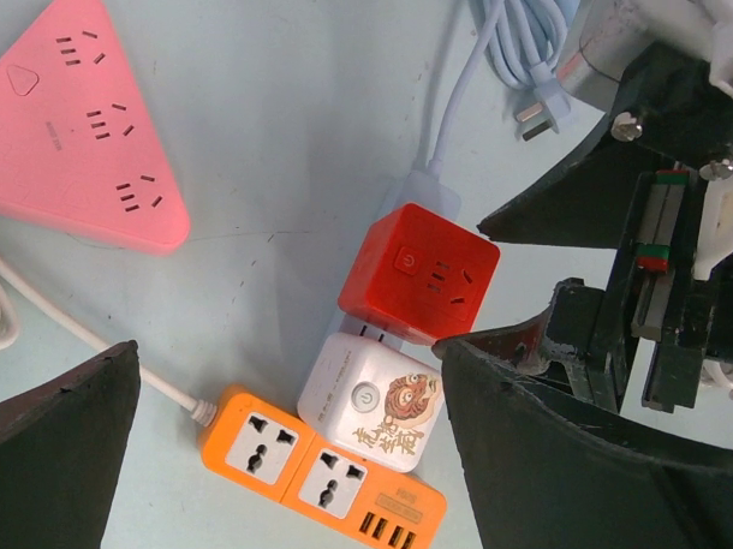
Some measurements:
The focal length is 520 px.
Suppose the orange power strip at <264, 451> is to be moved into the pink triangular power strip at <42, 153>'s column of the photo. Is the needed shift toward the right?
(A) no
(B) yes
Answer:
(A)
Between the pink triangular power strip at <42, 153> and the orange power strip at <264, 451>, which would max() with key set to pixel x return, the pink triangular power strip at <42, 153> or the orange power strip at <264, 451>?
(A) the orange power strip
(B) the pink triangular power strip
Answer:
(A)
